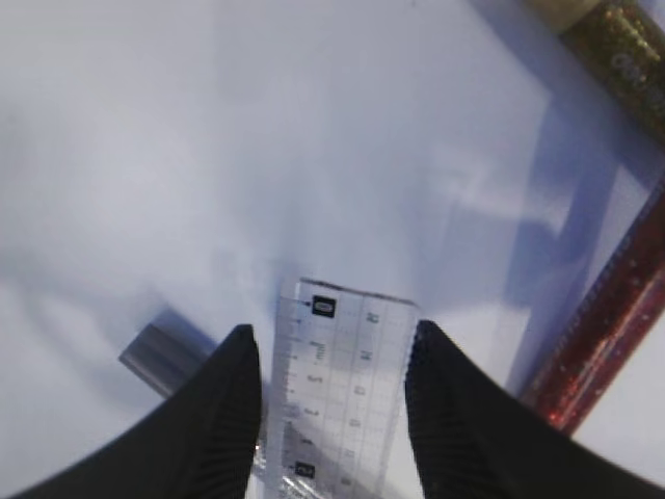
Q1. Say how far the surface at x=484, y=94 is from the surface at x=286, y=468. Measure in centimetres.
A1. I'd say 11.6 cm.

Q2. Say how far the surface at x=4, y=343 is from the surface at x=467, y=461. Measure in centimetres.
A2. I'd say 13.5 cm.

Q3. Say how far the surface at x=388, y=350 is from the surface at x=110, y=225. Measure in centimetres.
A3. I'd say 7.9 cm.

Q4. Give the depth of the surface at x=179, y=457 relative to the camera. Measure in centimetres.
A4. It's roughly 6.8 cm from the lens.

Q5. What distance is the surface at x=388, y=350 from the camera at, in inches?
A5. Depth: 5.4 in.

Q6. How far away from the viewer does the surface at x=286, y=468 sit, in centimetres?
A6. Close to 15.0 cm.

